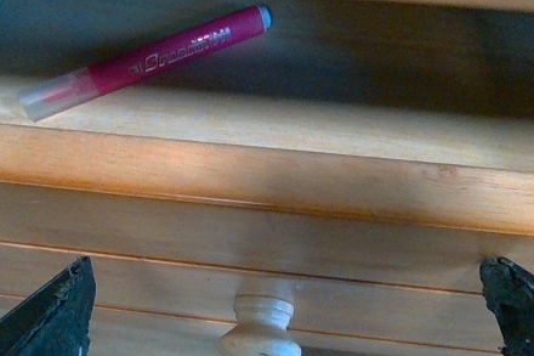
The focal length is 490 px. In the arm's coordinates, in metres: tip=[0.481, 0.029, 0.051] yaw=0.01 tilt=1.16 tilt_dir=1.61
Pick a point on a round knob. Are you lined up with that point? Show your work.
Round knob: at (262, 331)
Spot straight below the gripper: (281, 268)
Gap right in the image ≈ -0.005 m
Gap up in the image ≈ -0.002 m
Image right, in the arm's axes = (cos(yaw), sin(yaw)) = (cos(0.01), sin(0.01)) = (1.000, 0.010)
Image up, in the arm's axes = (-sin(yaw), cos(yaw)) = (-0.010, 1.000)
Move = gap right · image right + gap up · image up = -0.005 · (1.000, 0.010) + (-0.002) · (-0.010, 1.000) = (-0.005, -0.002) m
New position = tip + move = (0.481, 0.029) + (-0.005, -0.002) = (0.476, 0.027) m
Distance to move = √((-0.005)² + (-0.002)²) = 0.005 m
Lined up (within 0.02 m)? 0.005 < 0.02, so yes
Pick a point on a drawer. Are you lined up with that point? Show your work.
Drawer: at (243, 180)
Spot straight below the gripper: (281, 268)
Gap right in the image ≈ -0.007 m
Gap up in the image ≈ 0.009 m
Image right, in the arm's axes = (cos(yaw), sin(yaw)) = (cos(0.01), sin(0.01)) = (1.000, 0.010)
Image up, in the arm's axes = (-sin(yaw), cos(yaw)) = (-0.010, 1.000)
Move = gap right · image right + gap up · image up = -0.007 · (1.000, 0.010) + 0.009 · (-0.010, 1.000) = (-0.007, 0.009) m
New position = tip + move = (0.481, 0.029) + (-0.007, 0.009) = (0.474, 0.038) m
Distance to move = √((-0.007)² + 0.009²) = 0.011 m
Lined up (within 0.02 m)? 0.011 < 0.02, so yes
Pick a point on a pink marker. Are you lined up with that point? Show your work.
Pink marker: at (145, 62)
Spot straight below the gripper: (281, 268)
Gap right in the image ≈ -0.060 m
Gap up in the image ≈ 0.134 m
Image right, in the arm's axes = (cos(yaw), sin(yaw)) = (cos(0.01), sin(0.01)) = (1.000, 0.010)
Image up, in the arm's axes = (-sin(yaw), cos(yaw)) = (-0.010, 1.000)
Move = gap right · image right + gap up · image up = -0.060 · (1.000, 0.010) + 0.134 · (-0.010, 1.000) = (-0.061, 0.133) m
New position = tip + move = (0.481, 0.029) + (-0.061, 0.133) = (0.420, 0.162) m
Distance to move = √((-0.061)² + 0.133²) = 0.146 m
Lined up (within 0.02 m)? 0.146 ≥ 0.02, so no
